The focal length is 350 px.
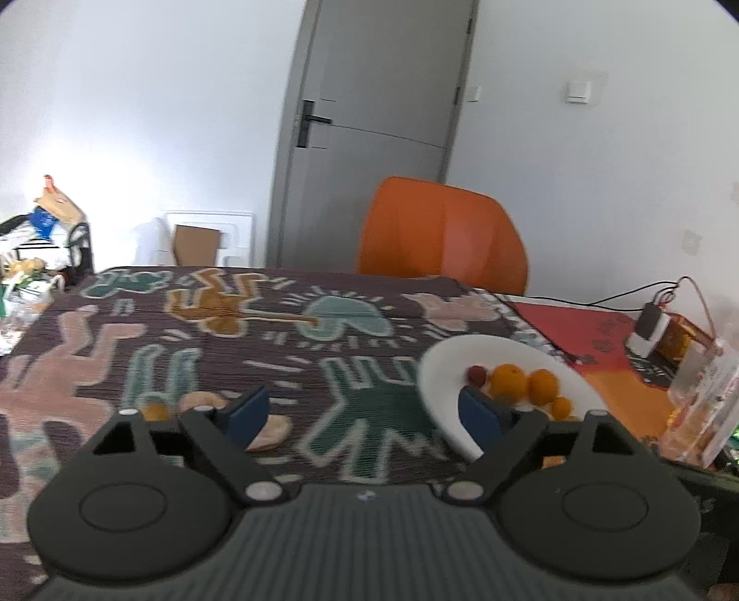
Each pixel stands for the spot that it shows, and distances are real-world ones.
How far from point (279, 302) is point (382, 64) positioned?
1.537 m

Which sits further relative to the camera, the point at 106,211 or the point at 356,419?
the point at 106,211

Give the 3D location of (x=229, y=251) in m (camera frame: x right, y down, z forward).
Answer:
(-0.680, -0.286, 1.608)

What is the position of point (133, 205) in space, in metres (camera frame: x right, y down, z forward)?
(-1.165, -0.518, 1.385)

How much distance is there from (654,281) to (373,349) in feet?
2.708

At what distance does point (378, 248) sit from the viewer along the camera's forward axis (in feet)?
2.469

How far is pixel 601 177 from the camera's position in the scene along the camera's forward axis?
0.822 m

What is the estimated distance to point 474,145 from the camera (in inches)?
57.94

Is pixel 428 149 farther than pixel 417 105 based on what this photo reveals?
Yes

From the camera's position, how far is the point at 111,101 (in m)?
1.094

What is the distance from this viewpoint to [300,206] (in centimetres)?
163.3

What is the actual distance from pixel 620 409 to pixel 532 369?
171mm

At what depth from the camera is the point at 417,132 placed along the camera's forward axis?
1592 mm

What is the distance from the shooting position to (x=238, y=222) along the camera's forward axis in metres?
1.568

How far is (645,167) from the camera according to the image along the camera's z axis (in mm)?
659

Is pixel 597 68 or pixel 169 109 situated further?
pixel 169 109

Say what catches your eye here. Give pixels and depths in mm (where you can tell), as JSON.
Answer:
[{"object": "orange chair", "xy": [441, 236], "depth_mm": 856}, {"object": "grey door", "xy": [370, 134], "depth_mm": 1546}, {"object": "peeled segment", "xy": [273, 428]}, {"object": "plate", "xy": [444, 370], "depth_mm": 319}, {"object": "clear plastic bottle", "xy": [702, 402]}, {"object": "small orange fruit", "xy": [561, 407], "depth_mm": 297}]

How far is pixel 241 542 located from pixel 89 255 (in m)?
1.979
